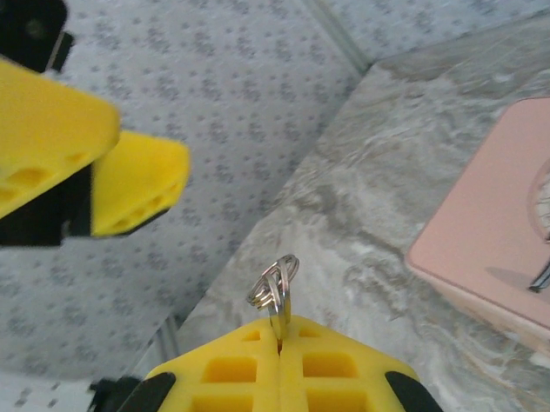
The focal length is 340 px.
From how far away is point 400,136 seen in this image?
52.6 cm

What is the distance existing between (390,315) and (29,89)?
35.8 cm

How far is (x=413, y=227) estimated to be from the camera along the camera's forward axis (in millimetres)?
402

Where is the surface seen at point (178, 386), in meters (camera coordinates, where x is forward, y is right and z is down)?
(0.060, -0.017, 0.032)

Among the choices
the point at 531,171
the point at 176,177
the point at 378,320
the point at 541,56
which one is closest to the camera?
the point at 176,177

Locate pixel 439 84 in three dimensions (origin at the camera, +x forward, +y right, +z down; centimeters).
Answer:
(53.3, 26.0, -19.2)

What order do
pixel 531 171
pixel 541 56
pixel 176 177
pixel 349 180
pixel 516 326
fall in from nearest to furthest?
1. pixel 176 177
2. pixel 516 326
3. pixel 531 171
4. pixel 541 56
5. pixel 349 180

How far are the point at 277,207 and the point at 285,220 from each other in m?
0.060

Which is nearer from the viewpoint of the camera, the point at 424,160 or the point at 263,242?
the point at 424,160

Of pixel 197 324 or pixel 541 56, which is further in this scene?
pixel 197 324

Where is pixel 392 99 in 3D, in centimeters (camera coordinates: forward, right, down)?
(60.6, 21.2, -19.1)

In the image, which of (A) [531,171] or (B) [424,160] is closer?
(A) [531,171]

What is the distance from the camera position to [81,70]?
0.590 m

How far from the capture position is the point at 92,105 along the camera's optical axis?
97mm

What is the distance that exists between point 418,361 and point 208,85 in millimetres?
601

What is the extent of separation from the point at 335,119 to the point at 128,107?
0.413 metres

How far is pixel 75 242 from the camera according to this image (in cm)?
63.0

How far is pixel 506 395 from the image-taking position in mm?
247

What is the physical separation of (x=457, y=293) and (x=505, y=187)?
0.291 feet

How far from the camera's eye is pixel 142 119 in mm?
645

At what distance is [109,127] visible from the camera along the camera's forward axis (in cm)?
10.2

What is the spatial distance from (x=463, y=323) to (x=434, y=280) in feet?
0.272

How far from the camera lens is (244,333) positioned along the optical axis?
3.21 inches
